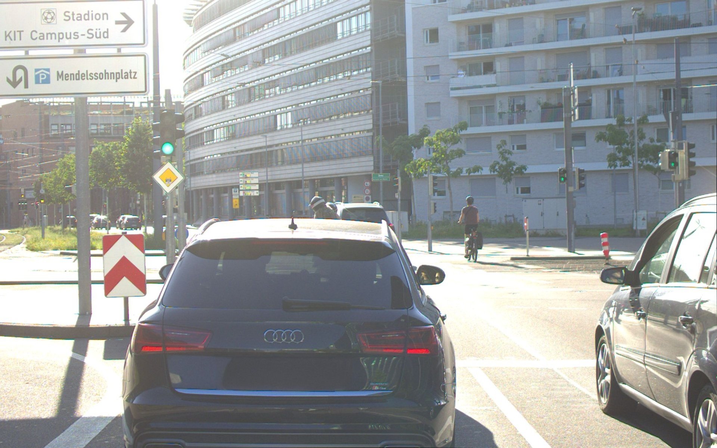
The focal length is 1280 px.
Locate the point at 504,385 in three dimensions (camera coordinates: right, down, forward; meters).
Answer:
(1.29, 1.43, 11.10)

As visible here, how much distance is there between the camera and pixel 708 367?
238 inches

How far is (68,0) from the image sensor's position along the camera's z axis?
16.5 m

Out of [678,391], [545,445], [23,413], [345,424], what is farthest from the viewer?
[23,413]

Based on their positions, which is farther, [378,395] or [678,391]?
[678,391]

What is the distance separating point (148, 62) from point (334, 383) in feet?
35.6

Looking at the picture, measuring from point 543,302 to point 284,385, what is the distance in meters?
13.6

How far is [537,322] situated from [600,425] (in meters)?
7.43

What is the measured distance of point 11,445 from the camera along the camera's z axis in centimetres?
832

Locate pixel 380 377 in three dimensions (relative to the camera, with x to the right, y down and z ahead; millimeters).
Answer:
(121, 783, 6381)

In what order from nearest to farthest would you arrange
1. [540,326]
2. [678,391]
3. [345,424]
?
[345,424], [678,391], [540,326]

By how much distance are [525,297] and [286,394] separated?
1436 cm

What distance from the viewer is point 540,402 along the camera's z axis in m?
10.0

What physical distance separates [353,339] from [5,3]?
37.7 ft

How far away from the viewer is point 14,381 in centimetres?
1124

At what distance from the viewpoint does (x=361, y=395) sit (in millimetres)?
6353

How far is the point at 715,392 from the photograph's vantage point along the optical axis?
22.0 ft

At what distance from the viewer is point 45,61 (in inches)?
650

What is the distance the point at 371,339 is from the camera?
6.42 metres

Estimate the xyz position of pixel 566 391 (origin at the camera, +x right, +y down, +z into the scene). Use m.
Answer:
(1.77, 1.43, 10.74)

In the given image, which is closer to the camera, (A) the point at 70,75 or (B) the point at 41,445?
(B) the point at 41,445

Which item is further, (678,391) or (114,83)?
(114,83)

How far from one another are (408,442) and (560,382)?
4981mm
